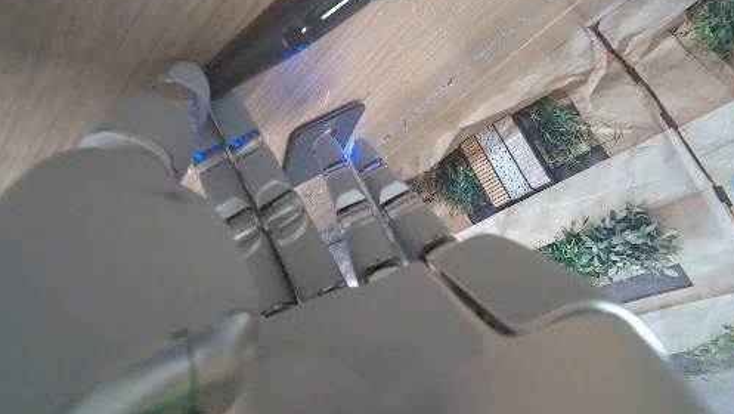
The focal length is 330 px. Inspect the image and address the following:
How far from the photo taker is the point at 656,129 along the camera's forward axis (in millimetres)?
515

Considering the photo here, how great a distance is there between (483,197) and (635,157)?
0.20 m

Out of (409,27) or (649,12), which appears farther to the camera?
(649,12)

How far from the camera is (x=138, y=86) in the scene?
0.365 feet

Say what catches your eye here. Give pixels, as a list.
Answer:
- dark-handled makeup brush (302, 21)

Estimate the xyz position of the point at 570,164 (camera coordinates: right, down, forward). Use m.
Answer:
(0.305, -0.059, 0.556)

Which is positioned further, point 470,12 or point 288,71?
point 470,12

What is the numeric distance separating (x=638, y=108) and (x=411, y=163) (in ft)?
1.06

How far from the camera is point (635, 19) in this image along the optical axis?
527 millimetres

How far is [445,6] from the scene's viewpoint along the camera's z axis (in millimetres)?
213

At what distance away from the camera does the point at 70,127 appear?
0.11 m

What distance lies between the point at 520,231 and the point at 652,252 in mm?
159

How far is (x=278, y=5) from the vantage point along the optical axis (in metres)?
0.12

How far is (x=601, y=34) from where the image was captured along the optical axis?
0.54m

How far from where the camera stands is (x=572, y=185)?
556 mm

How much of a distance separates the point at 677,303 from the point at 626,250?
84 mm

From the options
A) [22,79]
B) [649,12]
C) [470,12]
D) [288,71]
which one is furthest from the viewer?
[649,12]

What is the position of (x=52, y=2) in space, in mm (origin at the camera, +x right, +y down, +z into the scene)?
(-81, -48, 74)
